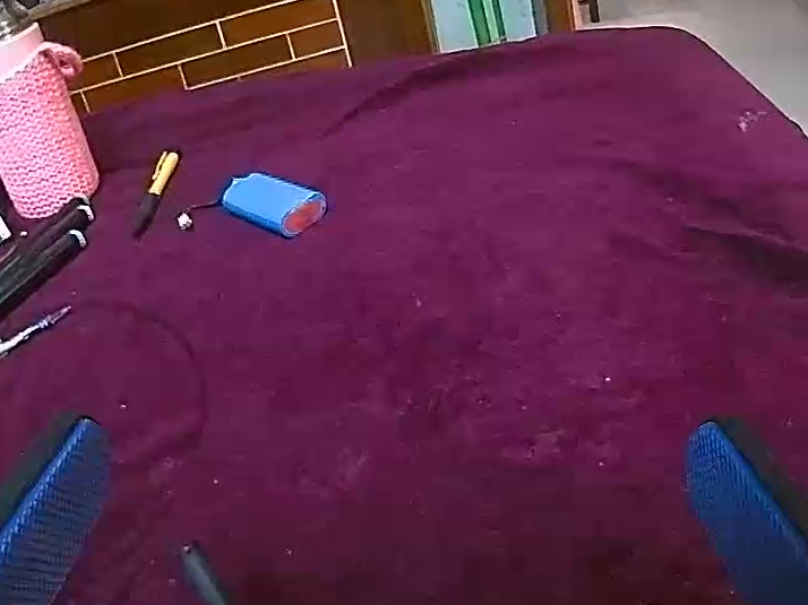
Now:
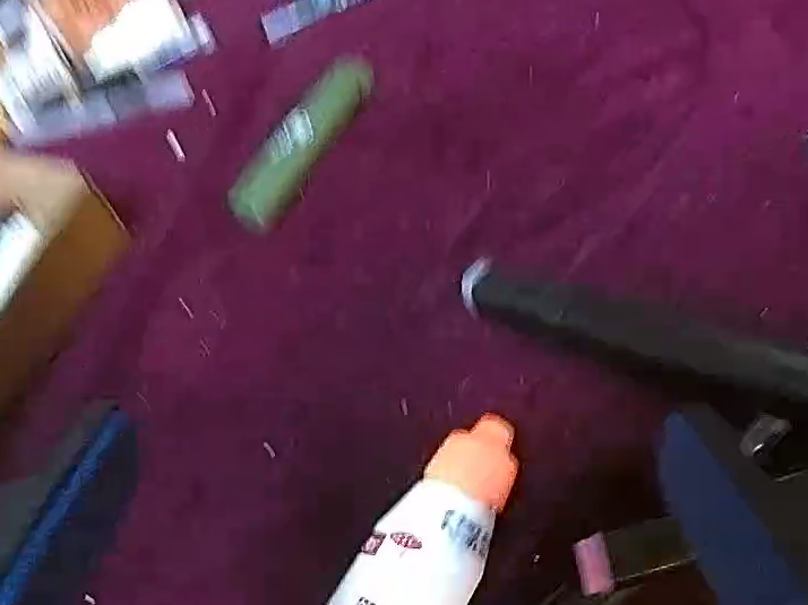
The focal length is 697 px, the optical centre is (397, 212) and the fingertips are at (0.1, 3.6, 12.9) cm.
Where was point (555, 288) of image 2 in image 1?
out of view
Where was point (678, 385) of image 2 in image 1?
out of view
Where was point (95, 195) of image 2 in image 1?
out of view
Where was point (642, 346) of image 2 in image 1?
out of view
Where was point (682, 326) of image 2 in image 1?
out of view
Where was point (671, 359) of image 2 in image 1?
out of view
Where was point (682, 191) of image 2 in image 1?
[151, 576]
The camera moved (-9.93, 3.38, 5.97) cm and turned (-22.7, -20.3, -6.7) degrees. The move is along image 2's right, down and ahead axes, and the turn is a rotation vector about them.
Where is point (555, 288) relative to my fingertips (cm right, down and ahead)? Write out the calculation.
Same point in image 1: out of view, so can't triangulate
Estimated depth ≈ 18.2 cm
Right of the camera = (x - centre x) · depth / focal length = (555 - 397) · 18.2 / 697 = 4.1 cm
Down from the camera = (y - centre y) · depth / focal length = (288 - 212) · 18.2 / 697 = 2.0 cm
Offset = (right, down, depth) - fingertips = (4.1, 2.0, 18.2) - (0.1, 3.6, 12.9) = (4.0, -1.6, 5.3) cm
Between the fingers? no
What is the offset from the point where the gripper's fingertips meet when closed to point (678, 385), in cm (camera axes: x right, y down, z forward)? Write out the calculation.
Same point in image 1: out of view, so can't triangulate
Estimated depth ≈ 16.0 cm
Right of the camera ≈ 7.0 cm
Down from the camera ≈ 4.3 cm
Offset = (right, down, depth) - fingertips = (7.0, 4.3, 16.0) - (0.1, 3.6, 12.9) = (6.9, 0.7, 3.1) cm
Between the fingers? no
